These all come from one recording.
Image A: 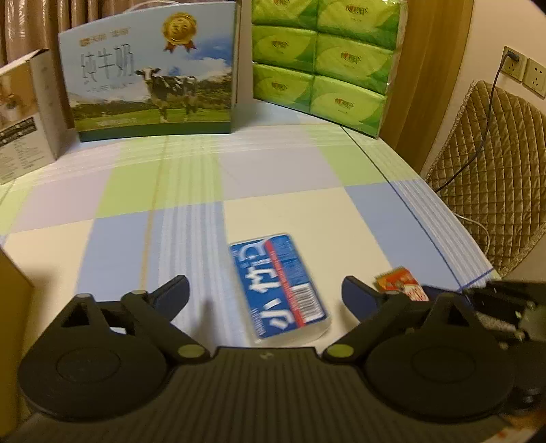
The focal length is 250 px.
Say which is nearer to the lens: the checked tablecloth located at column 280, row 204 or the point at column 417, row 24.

The checked tablecloth located at column 280, row 204.

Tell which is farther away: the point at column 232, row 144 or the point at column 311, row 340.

The point at column 232, row 144.

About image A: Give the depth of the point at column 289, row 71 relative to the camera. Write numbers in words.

Forty-one centimetres.

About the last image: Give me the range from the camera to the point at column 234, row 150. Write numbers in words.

Thirty-four centimetres.

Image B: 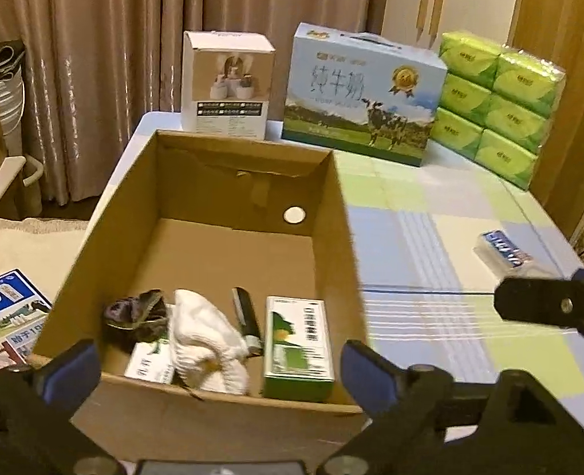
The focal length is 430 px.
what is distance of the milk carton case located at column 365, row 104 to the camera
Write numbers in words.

Seventy-three centimetres.

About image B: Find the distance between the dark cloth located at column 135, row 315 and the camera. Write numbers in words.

Thirty-five centimetres.

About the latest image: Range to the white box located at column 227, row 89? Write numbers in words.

Sixty-five centimetres.

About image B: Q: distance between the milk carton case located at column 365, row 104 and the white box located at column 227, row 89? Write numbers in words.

Twenty-five centimetres.

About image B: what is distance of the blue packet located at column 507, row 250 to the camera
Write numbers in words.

Fifty-seven centimetres.

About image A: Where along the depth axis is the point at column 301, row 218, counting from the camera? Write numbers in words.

Twenty-six centimetres.

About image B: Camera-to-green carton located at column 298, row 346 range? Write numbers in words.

Thirty-seven centimetres.

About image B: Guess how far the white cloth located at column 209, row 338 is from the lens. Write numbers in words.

Thirty-four centimetres.

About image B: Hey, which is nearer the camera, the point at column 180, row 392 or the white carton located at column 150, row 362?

The point at column 180, row 392.

